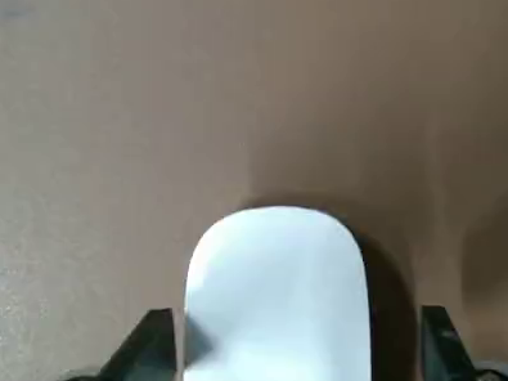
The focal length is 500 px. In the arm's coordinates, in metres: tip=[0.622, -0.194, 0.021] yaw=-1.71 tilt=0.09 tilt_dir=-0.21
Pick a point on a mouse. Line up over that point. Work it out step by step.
Mouse: pixel (277, 304)
Going straight down, the gripper lands at: (301, 319)
Gap right in the image ≈ -0.007 m
Gap up in the image ≈ 0.006 m
Image right, in the arm's axes = (cos(yaw), sin(yaw)) = (cos(-1.71), sin(-1.71)) = (-0.139, -0.990)
Image up, in the arm's axes = (-sin(yaw), cos(yaw)) = (0.990, -0.139)
Move = gap right × image right + gap up × image up = -0.007 × (-0.139, -0.990) + 0.006 × (0.990, -0.139) = (0.007, 0.006) m
Target = tip + move = (0.622, -0.194) + (0.007, 0.006) = (0.629, -0.188) m
Length of the move = √(0.007² + 0.006²) = 0.009 m
Lined up to begin with (within 0.02 m)? 0.009 < 0.02, so yes
